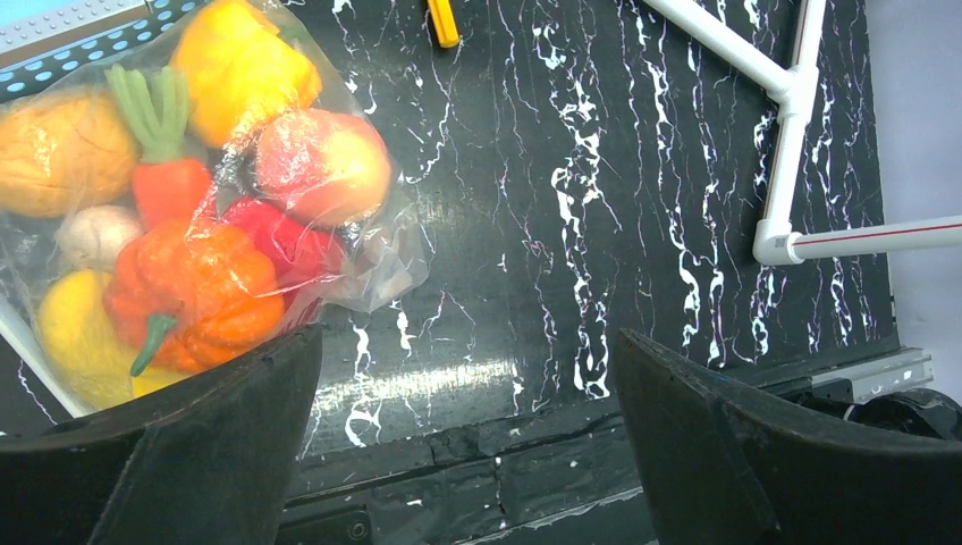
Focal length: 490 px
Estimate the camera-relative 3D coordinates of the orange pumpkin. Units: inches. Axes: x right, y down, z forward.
[-5.1, 0.1, 9.1]
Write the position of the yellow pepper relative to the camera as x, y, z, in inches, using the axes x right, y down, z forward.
[-5.0, -4.6, 10.7]
